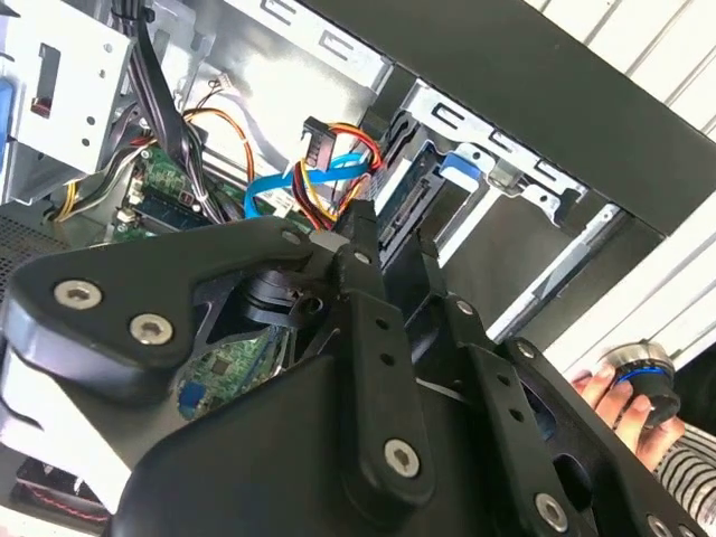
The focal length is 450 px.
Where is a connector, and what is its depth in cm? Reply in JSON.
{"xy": [321, 142], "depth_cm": 19.4}
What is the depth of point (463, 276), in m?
0.32
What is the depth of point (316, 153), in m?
0.20
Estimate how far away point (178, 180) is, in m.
0.34
